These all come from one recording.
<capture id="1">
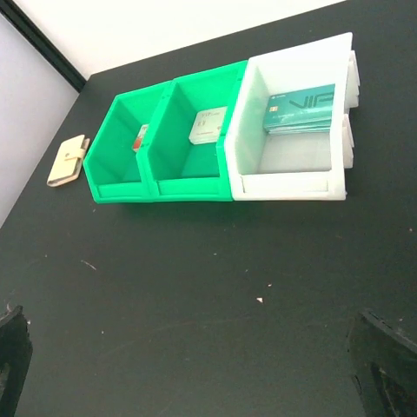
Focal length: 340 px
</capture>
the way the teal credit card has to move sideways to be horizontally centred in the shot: left.
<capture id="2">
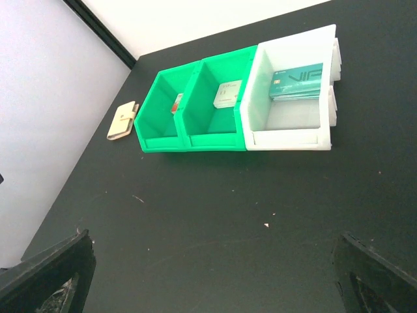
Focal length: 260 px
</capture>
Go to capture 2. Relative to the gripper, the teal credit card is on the right.
